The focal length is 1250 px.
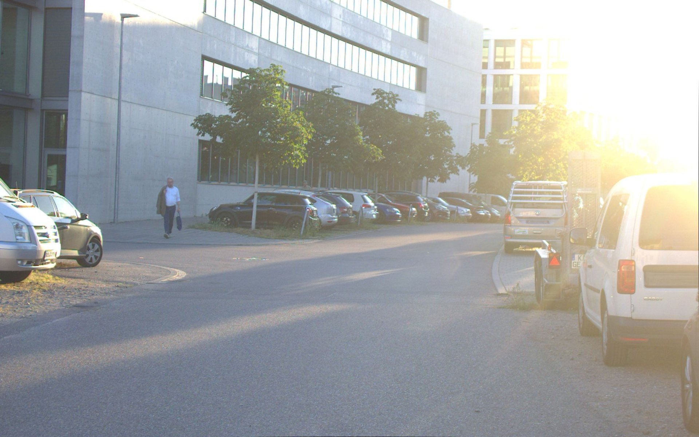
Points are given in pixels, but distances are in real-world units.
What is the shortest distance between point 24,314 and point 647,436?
986 centimetres

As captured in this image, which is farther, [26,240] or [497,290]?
[497,290]

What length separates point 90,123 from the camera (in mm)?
40023

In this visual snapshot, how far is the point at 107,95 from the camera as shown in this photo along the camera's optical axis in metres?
41.2

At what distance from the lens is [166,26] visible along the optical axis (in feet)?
153

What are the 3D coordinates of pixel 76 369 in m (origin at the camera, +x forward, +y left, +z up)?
(11.08, 2.41, -1.37)

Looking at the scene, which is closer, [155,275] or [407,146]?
[155,275]

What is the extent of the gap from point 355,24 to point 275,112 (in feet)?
106

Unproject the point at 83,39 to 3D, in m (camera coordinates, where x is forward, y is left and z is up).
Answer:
(42.90, 9.07, 5.98)

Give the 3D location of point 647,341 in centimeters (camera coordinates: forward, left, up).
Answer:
(1092, -263, -110)

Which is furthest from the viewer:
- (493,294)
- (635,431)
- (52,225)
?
(493,294)

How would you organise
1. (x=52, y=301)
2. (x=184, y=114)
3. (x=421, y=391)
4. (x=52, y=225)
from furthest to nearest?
(x=184, y=114), (x=52, y=225), (x=52, y=301), (x=421, y=391)

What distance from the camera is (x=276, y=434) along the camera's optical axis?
27.1ft

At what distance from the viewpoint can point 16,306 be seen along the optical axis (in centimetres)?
1706

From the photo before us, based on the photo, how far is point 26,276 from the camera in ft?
66.6

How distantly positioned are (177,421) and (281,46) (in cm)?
5304

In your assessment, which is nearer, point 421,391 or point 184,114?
point 421,391

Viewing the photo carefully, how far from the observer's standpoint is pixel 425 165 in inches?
2799

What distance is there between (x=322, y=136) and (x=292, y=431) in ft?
110

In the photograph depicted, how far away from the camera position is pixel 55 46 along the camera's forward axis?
141ft

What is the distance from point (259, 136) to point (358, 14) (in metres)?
33.1

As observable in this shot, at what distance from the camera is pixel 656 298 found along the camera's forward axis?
433 inches

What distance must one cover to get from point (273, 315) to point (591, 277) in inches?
184
